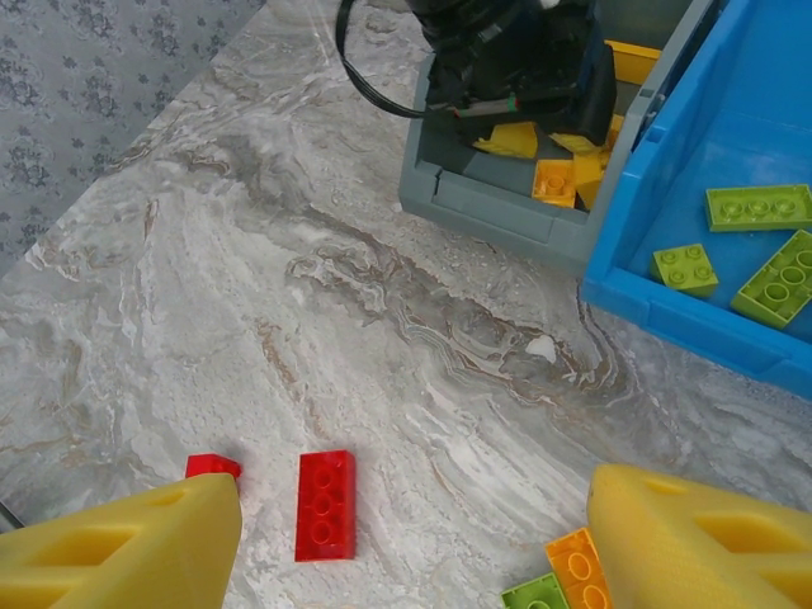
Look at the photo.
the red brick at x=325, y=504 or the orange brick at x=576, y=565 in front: The orange brick
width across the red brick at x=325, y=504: 3.6 cm
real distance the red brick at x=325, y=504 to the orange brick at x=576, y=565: 14.9 cm
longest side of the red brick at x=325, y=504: 6.3 cm
